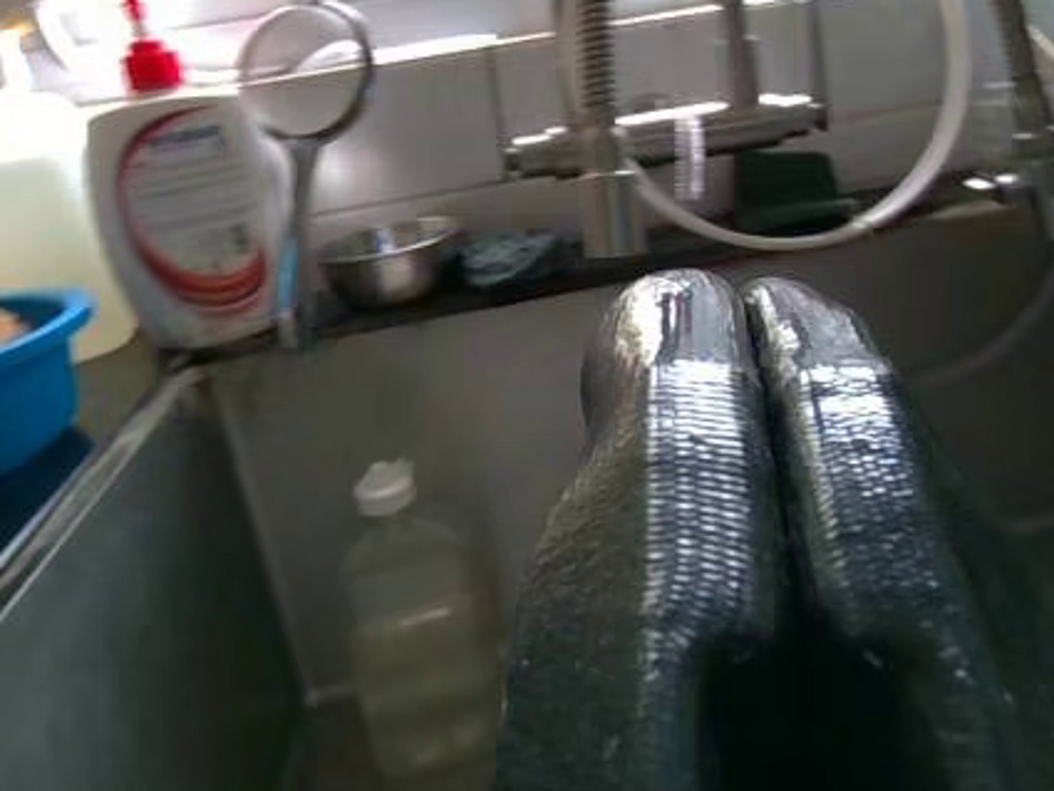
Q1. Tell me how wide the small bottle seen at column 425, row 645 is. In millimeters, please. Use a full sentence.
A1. In reality, the small bottle seen at column 425, row 645 is 73 millimeters wide.

